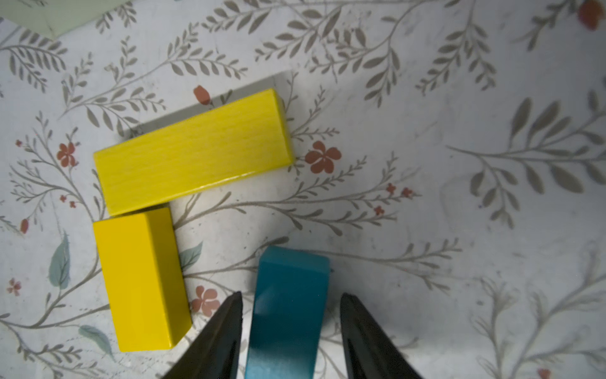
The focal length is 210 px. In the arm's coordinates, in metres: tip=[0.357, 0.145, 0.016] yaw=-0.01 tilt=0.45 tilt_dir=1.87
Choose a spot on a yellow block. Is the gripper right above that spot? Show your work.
Yellow block: pixel (135, 240)
Going straight down, the gripper lands at: (295, 307)
Offset right in the picture ≈ -0.072 m
Offset up in the picture ≈ 0.026 m
Picture right, in the arm's axes = (cos(yaw), sin(yaw)) = (cos(-0.01), sin(-0.01)) = (1.000, -0.010)
Picture up, in the arm's axes = (-sin(yaw), cos(yaw)) = (0.010, 1.000)
Move = offset right × picture right + offset up × picture up = -0.072 × (1.000, -0.010) + 0.026 × (0.010, 1.000) = (-0.072, 0.027) m
Target = tip + move = (0.357, 0.145) + (-0.072, 0.027) = (0.285, 0.172) m
Distance to move = √((-0.072)² + 0.027²) = 0.077 m
Lined up (within 0.02 m)? 0.077 ≥ 0.02, so no
